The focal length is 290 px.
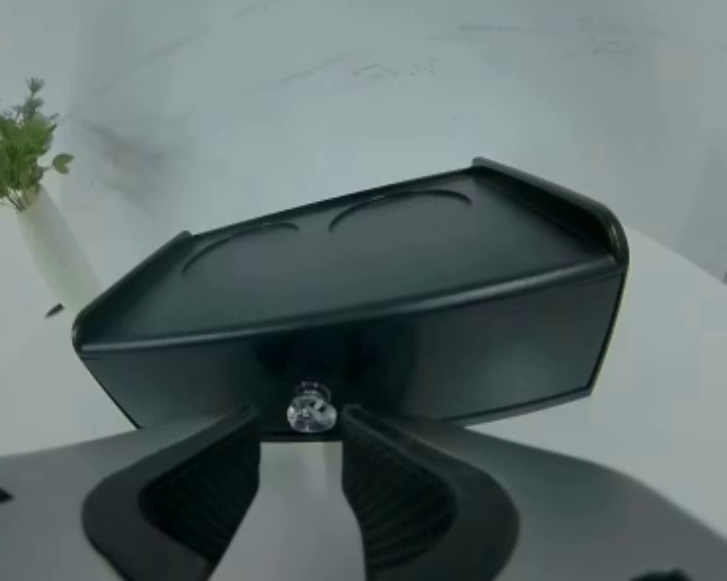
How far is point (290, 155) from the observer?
352 millimetres

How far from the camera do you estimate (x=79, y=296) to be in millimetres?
282

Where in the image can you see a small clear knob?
(307,409)

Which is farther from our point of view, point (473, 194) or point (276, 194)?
point (276, 194)

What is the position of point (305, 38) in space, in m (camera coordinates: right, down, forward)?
(-0.056, -0.302, 0.279)

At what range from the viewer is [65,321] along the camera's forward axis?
29.4cm

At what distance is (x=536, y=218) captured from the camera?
13.1cm

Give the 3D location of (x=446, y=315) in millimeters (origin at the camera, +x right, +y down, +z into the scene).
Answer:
(25, 8, 90)

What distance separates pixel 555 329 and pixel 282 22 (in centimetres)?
40.3

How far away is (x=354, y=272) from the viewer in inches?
4.78

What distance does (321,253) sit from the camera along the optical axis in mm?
136

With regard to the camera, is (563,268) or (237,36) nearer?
(563,268)

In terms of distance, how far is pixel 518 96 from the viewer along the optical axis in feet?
1.099

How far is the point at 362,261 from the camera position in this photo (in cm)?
12.7

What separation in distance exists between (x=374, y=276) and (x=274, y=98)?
1.058 feet

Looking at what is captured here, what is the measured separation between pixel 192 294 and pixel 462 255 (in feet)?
0.401

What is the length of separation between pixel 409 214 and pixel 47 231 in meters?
0.412

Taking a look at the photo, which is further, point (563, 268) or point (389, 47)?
point (389, 47)
